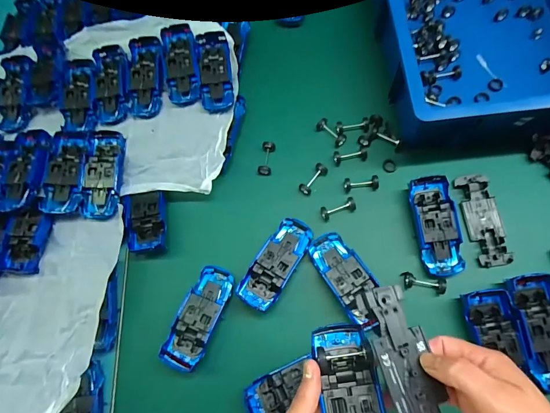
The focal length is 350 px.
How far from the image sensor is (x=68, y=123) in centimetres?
57.8

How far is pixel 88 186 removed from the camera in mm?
519

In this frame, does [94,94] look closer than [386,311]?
No

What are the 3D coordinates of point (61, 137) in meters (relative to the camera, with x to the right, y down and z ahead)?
(-0.345, -0.111, 0.564)

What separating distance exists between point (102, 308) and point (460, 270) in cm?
47.3

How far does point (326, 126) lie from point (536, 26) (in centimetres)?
40.4

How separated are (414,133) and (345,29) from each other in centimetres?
25.6

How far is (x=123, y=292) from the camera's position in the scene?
50.2 centimetres

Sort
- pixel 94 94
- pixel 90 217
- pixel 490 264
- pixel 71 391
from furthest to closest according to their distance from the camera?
pixel 94 94 > pixel 90 217 > pixel 490 264 > pixel 71 391

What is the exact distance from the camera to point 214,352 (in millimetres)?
468

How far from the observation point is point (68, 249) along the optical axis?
49.4 cm

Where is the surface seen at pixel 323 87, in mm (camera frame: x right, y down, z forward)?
(83, -202, 594)

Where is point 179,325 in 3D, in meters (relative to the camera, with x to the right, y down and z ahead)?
(-0.123, 0.153, 0.449)

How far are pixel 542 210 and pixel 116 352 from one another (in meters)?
0.625

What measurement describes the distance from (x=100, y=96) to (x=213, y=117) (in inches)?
8.04

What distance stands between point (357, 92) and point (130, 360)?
0.534m

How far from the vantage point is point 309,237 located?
0.489 meters

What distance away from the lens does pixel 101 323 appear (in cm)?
45.9

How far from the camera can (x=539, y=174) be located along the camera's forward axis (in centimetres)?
50.4

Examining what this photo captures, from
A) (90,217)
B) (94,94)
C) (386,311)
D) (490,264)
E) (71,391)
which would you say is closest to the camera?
(386,311)

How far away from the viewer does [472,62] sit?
1.866 ft

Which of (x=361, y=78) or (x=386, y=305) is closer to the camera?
(x=386, y=305)

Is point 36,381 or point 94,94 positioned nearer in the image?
point 36,381
